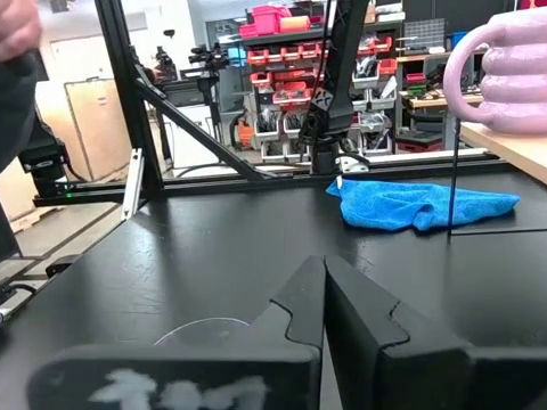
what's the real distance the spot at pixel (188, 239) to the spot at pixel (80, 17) 4.345 m
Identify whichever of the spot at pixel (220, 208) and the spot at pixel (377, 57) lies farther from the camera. the spot at pixel (377, 57)
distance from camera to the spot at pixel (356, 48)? 0.605 m
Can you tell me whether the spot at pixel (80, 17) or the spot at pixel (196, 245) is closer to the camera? the spot at pixel (196, 245)
